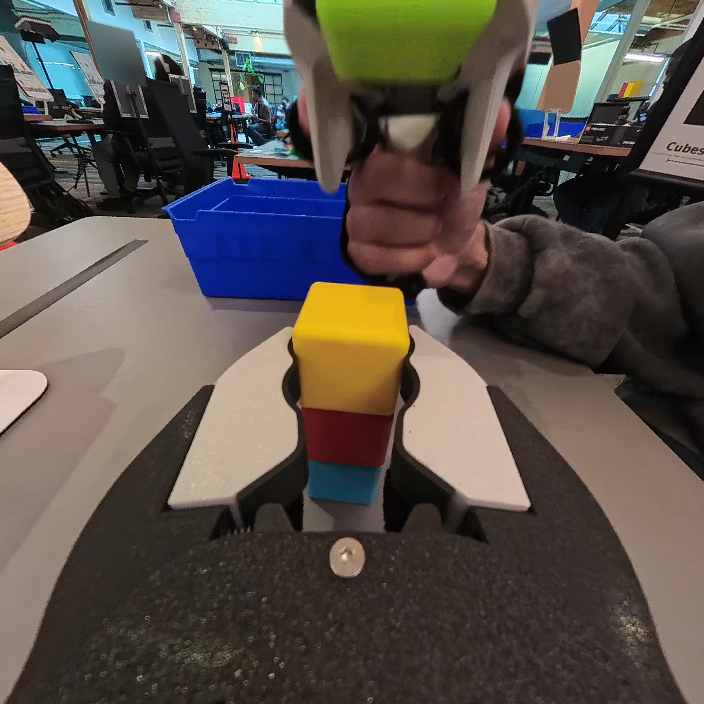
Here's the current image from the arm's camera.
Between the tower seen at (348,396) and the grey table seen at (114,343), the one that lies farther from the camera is the grey table.
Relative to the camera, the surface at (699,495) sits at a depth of 7.7 inches.
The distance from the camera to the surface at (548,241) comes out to 10.8 inches.
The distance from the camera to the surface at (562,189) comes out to 90.9 inches.
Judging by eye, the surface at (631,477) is 8.0 inches from the camera.
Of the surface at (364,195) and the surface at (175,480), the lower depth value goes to the surface at (175,480).
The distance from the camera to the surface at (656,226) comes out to 11.8 inches.
